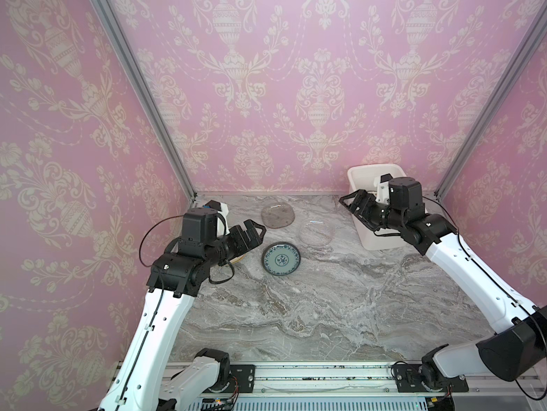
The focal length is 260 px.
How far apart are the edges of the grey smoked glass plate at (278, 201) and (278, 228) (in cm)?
13.2
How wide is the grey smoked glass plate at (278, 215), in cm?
15.4
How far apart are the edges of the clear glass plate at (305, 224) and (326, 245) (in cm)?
12.9
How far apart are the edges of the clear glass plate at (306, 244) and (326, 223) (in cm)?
13.2
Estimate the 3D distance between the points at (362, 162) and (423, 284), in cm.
55.4
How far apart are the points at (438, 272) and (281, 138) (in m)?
0.798
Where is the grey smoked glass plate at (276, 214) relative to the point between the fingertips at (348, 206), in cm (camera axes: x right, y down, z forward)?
-24.9, 2.1, 39.4
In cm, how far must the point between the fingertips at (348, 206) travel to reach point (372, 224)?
10.4
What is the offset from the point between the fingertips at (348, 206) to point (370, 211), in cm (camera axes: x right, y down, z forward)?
4.1, 1.9, -9.8
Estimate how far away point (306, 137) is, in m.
1.049
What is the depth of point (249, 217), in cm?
115.0
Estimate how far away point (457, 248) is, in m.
0.499
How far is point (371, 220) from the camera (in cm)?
67.3
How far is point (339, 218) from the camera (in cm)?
115.0
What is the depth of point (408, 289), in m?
0.931
